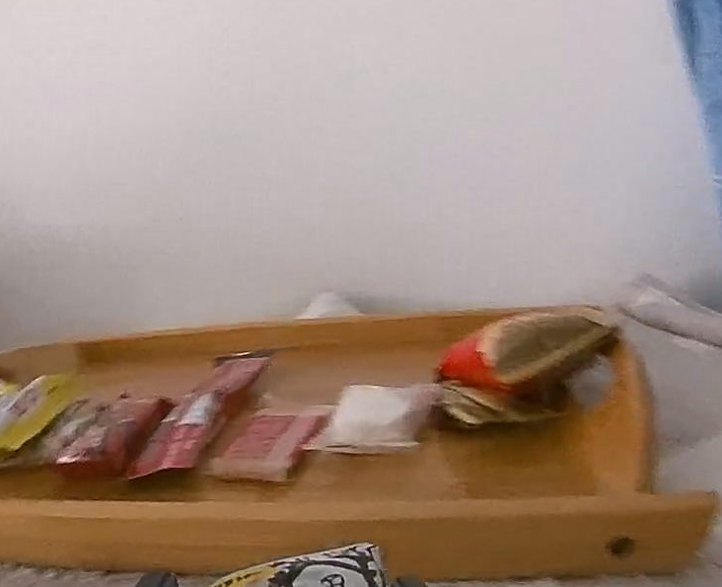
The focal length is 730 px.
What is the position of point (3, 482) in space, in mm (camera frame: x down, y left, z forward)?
(82, 161, 296)

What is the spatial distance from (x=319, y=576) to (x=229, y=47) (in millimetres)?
583

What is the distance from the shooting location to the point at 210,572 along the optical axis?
227 millimetres

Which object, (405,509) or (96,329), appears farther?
(96,329)

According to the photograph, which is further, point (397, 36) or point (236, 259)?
point (236, 259)

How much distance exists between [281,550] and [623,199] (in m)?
0.49

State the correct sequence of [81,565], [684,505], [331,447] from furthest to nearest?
[331,447], [81,565], [684,505]

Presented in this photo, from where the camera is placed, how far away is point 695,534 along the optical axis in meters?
0.20

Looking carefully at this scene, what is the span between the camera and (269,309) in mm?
681

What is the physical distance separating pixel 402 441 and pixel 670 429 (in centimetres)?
13.1

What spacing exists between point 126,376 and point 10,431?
14.7 centimetres

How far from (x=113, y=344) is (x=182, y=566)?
11.05 inches

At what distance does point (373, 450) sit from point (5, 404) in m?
0.19

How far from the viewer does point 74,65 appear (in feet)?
2.15

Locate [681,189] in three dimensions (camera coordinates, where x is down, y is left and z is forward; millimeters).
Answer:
(-97, -276, 594)

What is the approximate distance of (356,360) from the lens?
425mm

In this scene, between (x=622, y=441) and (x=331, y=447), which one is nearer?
(x=622, y=441)

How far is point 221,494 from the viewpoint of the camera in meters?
0.28

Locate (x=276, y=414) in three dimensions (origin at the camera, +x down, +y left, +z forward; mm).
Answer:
(55, 38, 331)

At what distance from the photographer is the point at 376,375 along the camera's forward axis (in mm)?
396

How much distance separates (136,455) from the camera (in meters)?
0.30

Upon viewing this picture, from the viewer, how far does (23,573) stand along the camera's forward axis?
23.6 cm

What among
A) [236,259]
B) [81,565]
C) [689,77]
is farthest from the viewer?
[236,259]
